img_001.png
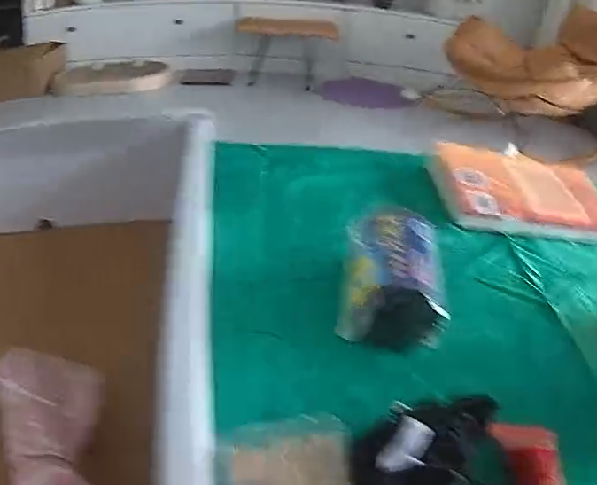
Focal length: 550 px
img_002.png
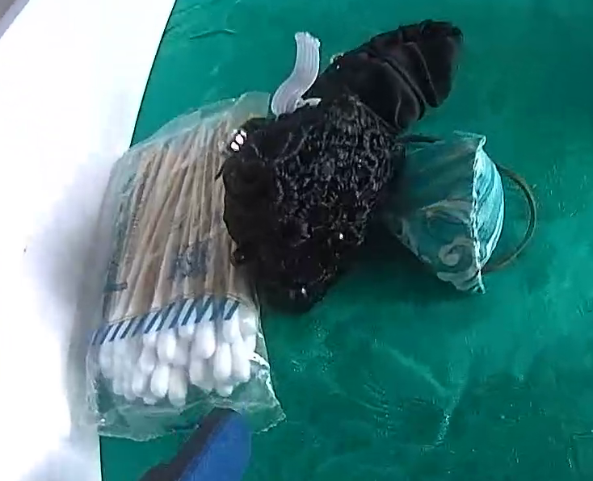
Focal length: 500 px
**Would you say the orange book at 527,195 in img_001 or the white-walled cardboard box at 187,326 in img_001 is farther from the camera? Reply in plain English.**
Depth comparison of the orange book at 527,195 in img_001 and the white-walled cardboard box at 187,326 in img_001: the farther is the orange book.

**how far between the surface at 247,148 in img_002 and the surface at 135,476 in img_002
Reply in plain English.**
The real-world distance between the surface at 247,148 in img_002 and the surface at 135,476 in img_002 is approximately 0.111 m.

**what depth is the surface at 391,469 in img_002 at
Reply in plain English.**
From the lens, the surface at 391,469 in img_002 is about 0.129 m away.

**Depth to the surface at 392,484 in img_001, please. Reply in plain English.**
The surface at 392,484 in img_001 is at a depth of 0.225 m.

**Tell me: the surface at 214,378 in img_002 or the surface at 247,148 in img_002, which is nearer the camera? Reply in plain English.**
Of the surface at 214,378 in img_002 and the surface at 247,148 in img_002, the camera is closer to the surface at 247,148 in img_002.

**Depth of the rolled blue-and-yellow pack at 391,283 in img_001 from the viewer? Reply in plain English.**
The rolled blue-and-yellow pack at 391,283 in img_001 is at a depth of 0.343 m.

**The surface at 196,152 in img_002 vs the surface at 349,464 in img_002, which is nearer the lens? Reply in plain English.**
Measured from the camera, the closer of the surface at 196,152 in img_002 and the surface at 349,464 in img_002 is the surface at 349,464 in img_002.

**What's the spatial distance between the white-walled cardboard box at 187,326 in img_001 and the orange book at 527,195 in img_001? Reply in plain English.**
Between the white-walled cardboard box at 187,326 in img_001 and the orange book at 527,195 in img_001, the distance is 0.444 m.

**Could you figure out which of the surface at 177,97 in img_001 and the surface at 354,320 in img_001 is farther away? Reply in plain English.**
Between the surface at 177,97 in img_001 and the surface at 354,320 in img_001, the more distant from the lens is the surface at 177,97 in img_001.

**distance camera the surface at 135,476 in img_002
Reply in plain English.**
Seen from the camera, the surface at 135,476 in img_002 lies at a depth of 0.148 m.

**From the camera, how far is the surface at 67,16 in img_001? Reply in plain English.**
From the look of it, the surface at 67,16 in img_001 is 2.581 m from the camera.

